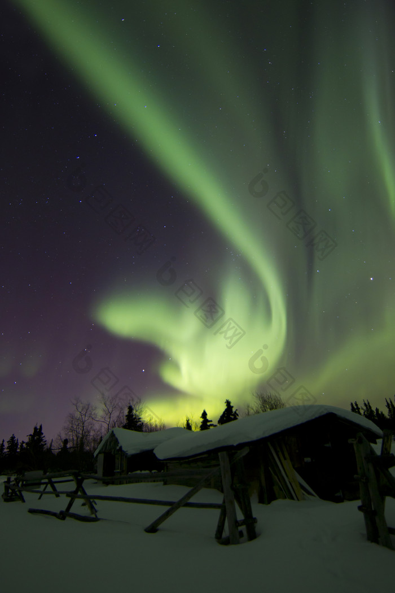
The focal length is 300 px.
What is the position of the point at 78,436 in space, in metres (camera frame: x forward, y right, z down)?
(49.59, -19.54, 22.87)

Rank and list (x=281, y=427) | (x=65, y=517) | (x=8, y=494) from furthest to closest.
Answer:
(x=8, y=494)
(x=281, y=427)
(x=65, y=517)

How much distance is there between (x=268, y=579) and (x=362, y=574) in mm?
1238

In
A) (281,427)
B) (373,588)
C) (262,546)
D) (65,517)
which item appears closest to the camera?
(373,588)

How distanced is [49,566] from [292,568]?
358 centimetres

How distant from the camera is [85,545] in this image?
5.64 metres

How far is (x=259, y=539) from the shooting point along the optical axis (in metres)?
5.87

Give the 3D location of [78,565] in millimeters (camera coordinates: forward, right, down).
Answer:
(4578, -1796, 4065)

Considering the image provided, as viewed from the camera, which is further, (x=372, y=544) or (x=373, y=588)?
(x=372, y=544)

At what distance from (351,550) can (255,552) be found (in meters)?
1.53

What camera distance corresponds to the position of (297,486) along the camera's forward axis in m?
11.2

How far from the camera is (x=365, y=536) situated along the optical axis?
17.8 feet

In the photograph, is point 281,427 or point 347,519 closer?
point 347,519

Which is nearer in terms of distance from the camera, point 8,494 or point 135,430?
point 8,494

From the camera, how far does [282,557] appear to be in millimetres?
4797

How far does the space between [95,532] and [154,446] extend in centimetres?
1760

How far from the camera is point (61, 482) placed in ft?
49.8

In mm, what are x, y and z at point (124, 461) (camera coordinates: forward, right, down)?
(25766, -6217, 14043)

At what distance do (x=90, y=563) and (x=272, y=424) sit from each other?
781cm

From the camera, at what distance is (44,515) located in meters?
9.58

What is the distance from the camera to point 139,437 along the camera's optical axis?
2497 centimetres

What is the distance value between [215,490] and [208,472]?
9244 millimetres

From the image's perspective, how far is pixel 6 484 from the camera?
47.0ft
